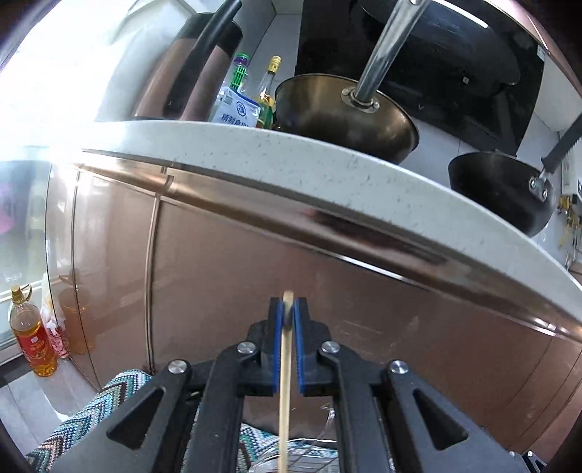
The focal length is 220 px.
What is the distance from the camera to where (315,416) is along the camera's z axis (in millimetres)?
203

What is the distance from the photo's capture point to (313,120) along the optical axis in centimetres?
35.8

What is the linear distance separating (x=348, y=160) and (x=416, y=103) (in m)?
0.682

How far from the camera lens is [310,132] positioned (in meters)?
0.383

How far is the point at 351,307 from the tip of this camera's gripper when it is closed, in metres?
0.071

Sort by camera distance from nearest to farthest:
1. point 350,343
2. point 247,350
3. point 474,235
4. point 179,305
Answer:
point 247,350
point 474,235
point 350,343
point 179,305

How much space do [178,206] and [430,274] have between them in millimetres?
236

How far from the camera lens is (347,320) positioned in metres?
0.178

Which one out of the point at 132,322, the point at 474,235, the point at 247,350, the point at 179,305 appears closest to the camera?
the point at 247,350

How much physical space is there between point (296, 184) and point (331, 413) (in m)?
0.242

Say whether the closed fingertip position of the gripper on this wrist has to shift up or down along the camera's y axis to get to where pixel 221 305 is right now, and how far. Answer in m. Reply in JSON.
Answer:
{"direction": "down", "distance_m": 0.024}

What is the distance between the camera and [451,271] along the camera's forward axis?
5.89 inches

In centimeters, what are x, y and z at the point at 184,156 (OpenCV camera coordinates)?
(-9.8, -8.5, 18.5)

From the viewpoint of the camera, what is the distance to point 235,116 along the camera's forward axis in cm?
41.2

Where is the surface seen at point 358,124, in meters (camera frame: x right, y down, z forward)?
(0.118, -0.202, 0.324)

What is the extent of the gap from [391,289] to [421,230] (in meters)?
0.053

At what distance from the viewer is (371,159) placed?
150 millimetres

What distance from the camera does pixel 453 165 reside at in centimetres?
38.2

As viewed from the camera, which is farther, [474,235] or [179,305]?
[179,305]

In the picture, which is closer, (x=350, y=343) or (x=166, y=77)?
(x=350, y=343)

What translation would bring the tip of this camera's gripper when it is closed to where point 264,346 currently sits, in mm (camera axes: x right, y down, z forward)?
(-9, 6, -47)

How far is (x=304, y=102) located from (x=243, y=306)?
1.147 ft

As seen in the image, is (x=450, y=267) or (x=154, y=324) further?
(x=154, y=324)

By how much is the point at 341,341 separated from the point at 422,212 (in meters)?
0.128

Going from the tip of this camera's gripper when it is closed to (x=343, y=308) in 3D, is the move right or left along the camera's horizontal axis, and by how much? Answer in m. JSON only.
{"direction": "right", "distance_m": 0.046}

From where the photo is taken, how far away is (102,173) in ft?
0.748

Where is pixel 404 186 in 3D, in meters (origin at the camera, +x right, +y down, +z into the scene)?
(0.086, -0.043, 0.146)
